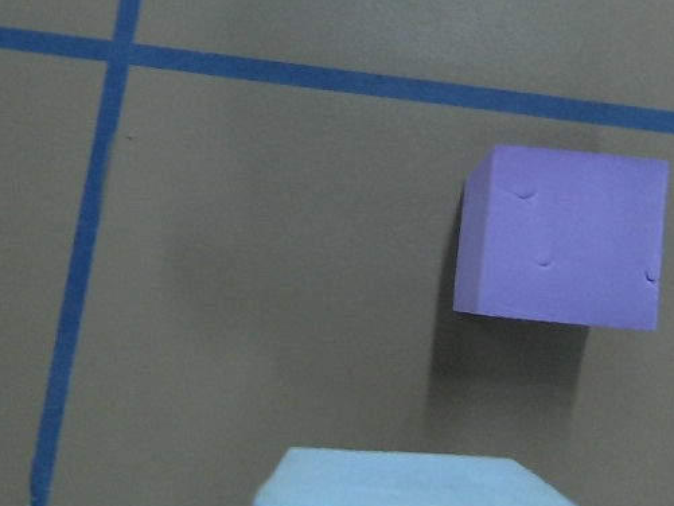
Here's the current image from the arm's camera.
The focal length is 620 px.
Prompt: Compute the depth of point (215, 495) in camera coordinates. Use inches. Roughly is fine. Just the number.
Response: 11

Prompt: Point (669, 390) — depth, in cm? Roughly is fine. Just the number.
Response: 27

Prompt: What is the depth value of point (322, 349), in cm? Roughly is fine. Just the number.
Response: 27

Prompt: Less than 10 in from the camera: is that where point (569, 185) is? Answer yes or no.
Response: Yes

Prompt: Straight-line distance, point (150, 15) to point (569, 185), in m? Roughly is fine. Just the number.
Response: 0.20

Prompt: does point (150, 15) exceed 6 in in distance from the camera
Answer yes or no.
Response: Yes

